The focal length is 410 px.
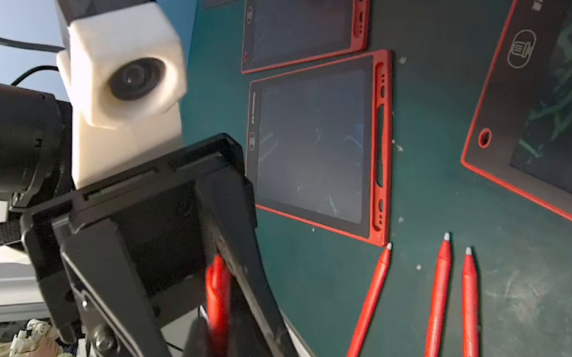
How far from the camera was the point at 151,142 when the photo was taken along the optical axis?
0.555 ft

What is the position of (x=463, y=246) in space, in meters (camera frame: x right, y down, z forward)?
(0.107, 0.037, 0.292)

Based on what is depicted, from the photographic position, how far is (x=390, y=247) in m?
0.337

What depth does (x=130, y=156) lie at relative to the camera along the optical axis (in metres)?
0.168

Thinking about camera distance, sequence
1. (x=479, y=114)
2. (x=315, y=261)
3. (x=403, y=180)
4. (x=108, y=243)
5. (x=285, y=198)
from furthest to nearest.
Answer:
(x=285, y=198)
(x=315, y=261)
(x=403, y=180)
(x=479, y=114)
(x=108, y=243)

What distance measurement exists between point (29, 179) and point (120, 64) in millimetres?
129

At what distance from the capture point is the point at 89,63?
0.367ft

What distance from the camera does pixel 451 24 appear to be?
0.293 m

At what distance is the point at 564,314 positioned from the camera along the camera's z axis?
0.249 metres

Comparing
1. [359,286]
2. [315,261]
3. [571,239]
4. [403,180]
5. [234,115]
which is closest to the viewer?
[571,239]

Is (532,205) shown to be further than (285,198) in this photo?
No

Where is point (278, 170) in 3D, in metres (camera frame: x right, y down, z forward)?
(-0.012, -0.011, 0.461)

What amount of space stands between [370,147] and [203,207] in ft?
0.667

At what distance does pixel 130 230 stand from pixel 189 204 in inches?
1.11

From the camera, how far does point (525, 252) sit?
26.3 cm

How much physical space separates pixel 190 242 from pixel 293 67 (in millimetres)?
294

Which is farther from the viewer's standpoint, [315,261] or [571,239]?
[315,261]

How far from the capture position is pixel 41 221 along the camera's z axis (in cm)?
15.9

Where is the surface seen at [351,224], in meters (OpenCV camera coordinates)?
(0.051, 0.033, 0.369)

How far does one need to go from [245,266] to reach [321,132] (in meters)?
0.248

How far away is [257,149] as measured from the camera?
0.499 meters

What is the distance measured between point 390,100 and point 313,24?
127 millimetres
